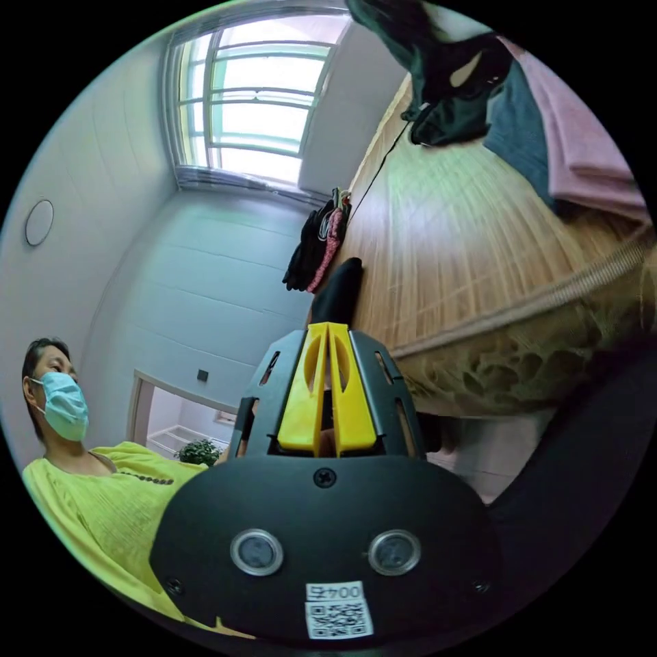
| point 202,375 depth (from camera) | 1489 mm |
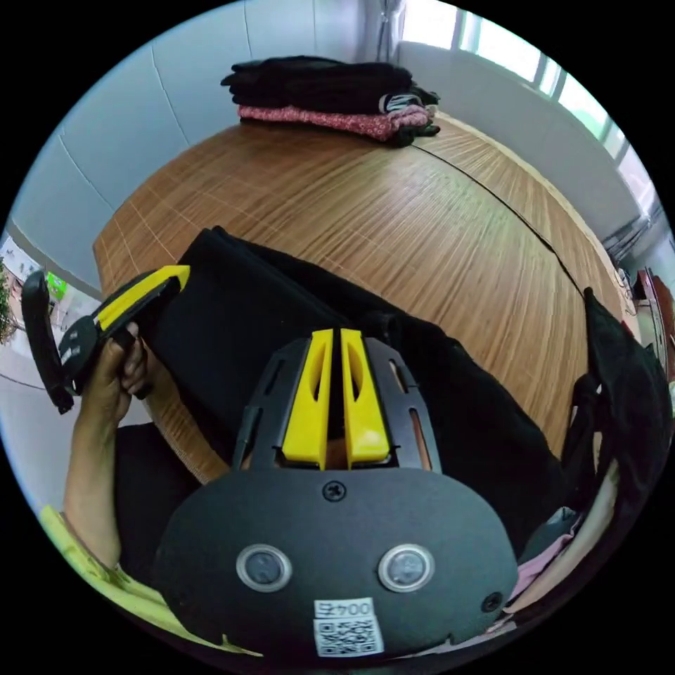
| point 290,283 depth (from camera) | 172 mm |
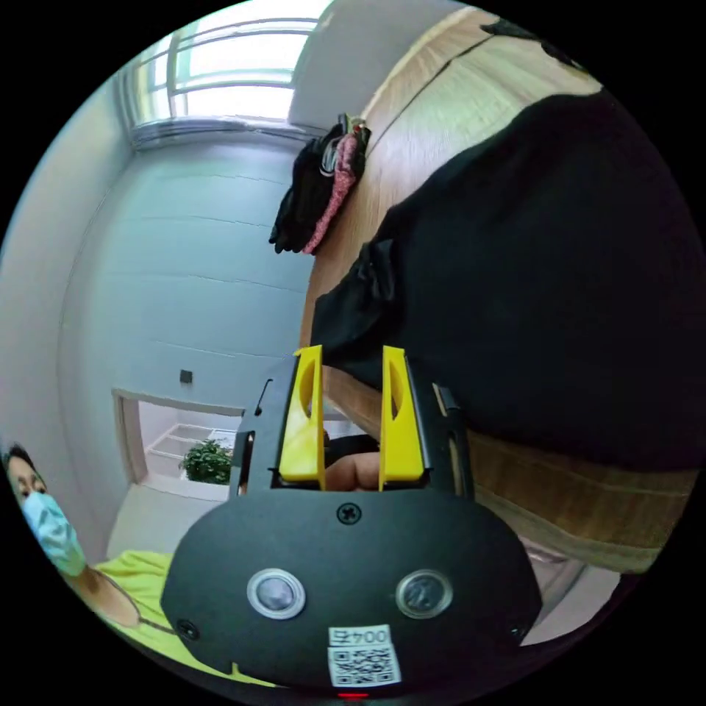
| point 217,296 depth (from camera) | 1274 mm |
